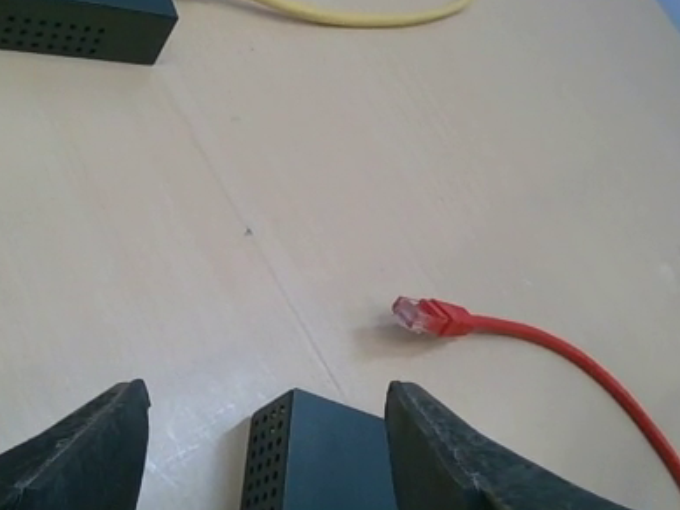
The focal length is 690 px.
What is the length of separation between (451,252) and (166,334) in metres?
0.15

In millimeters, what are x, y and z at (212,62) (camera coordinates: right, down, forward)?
(-51, -77, 278)

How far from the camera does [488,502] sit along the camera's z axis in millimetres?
79

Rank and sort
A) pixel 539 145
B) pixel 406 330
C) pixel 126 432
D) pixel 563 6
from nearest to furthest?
1. pixel 126 432
2. pixel 406 330
3. pixel 539 145
4. pixel 563 6

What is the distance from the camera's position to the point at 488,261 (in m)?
0.33

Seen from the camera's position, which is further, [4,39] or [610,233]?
[610,233]

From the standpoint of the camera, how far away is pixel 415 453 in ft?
0.38

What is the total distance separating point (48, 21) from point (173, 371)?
119 mm

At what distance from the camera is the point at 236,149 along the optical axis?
10.34 inches

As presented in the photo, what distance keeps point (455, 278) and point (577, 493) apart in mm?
221

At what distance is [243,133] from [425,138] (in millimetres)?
108

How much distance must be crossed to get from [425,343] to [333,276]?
47mm

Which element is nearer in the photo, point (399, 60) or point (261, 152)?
point (261, 152)

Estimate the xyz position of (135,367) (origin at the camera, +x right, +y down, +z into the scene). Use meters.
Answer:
(-0.060, 0.033, 0.194)

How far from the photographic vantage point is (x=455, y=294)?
29.8cm

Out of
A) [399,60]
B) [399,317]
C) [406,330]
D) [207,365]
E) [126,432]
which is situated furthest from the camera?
[399,60]

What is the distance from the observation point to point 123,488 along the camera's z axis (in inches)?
4.78

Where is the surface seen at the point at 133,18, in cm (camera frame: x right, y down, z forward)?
(-7.0, -8.0, 23.4)

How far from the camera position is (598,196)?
422 mm

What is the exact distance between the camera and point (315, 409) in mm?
194

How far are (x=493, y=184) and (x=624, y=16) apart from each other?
342mm

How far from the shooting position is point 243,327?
22.4 centimetres

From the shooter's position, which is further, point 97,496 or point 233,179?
point 233,179
